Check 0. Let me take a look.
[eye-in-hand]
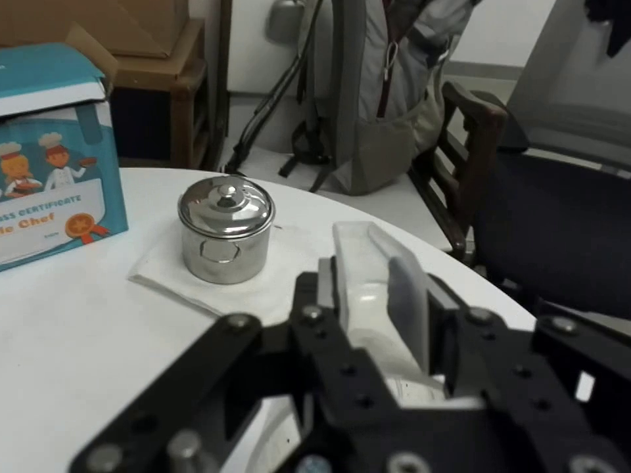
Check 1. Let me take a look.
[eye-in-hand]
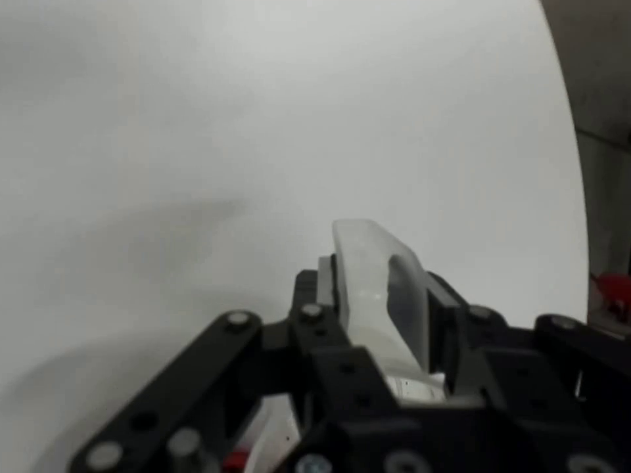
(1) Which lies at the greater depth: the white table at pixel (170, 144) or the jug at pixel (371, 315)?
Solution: white table
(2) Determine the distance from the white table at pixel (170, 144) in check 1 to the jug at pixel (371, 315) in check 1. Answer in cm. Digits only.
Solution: 14
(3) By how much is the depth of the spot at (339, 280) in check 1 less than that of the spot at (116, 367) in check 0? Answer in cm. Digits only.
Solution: 25
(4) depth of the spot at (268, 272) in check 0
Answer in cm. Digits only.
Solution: 51
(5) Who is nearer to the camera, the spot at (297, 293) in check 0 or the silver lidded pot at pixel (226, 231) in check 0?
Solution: spot at (297, 293) in check 0
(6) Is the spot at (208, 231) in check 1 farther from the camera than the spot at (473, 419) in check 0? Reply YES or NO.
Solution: YES
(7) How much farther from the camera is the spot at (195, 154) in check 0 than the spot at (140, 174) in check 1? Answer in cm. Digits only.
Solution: 79
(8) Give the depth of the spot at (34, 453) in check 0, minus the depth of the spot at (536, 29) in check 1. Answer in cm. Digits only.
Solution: 5
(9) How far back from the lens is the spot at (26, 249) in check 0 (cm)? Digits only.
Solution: 47
